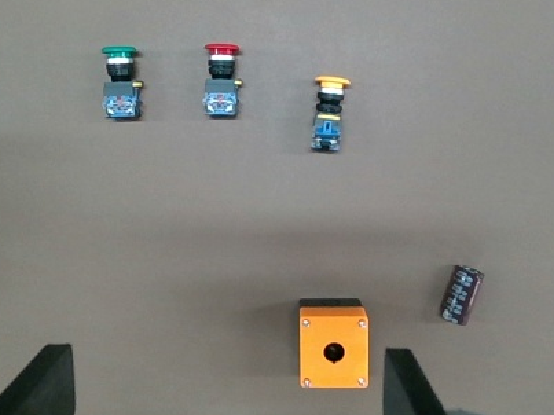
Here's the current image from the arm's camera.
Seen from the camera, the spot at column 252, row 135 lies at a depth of 23.7 inches.
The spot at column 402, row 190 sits 23.9 inches from the camera.
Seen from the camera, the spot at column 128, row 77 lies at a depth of 22.8 inches.
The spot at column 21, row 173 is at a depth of 24.3 inches.
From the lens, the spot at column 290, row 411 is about 25.7 inches away.
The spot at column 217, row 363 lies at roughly 25.5 inches from the camera.
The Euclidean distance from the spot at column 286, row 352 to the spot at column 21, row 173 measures 14.8 inches.
